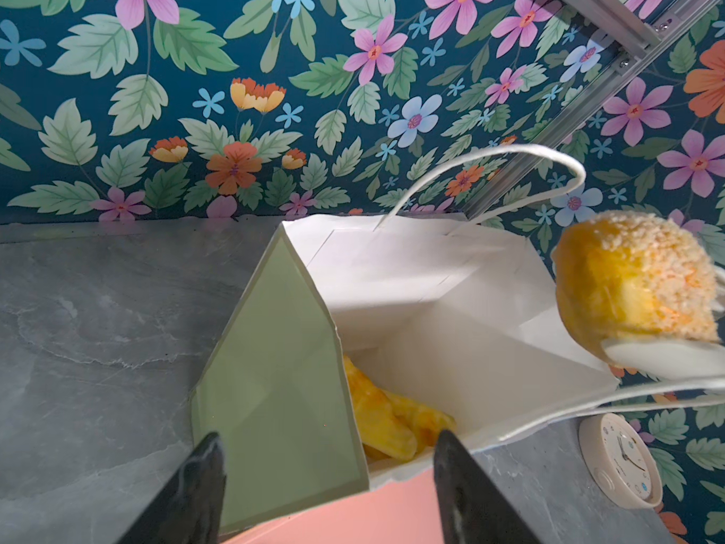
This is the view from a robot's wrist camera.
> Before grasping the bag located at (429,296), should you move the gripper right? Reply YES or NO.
YES
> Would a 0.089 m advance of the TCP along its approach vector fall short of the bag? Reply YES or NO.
YES
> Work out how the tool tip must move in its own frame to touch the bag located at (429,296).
0.095 m to the right, 0.102 m down, 0.220 m forward
